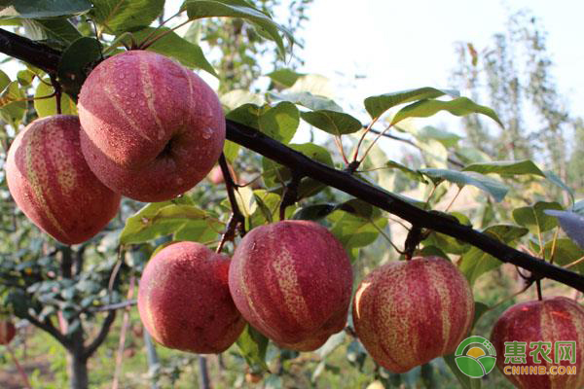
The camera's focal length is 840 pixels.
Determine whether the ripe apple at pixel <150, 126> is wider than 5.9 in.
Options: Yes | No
No

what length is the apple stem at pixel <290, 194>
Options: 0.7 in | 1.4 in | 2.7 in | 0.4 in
1.4 in

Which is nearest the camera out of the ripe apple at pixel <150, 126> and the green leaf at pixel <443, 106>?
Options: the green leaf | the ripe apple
the ripe apple

